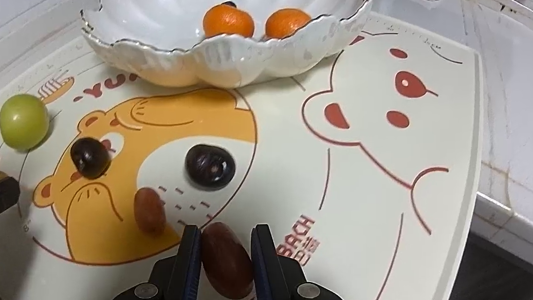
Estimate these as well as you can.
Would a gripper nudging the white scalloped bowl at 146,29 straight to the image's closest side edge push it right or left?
left
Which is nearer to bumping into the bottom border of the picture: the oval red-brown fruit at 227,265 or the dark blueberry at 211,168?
the oval red-brown fruit
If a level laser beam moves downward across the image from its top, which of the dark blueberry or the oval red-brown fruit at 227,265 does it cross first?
the dark blueberry
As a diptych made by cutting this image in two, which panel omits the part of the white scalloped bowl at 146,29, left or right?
right
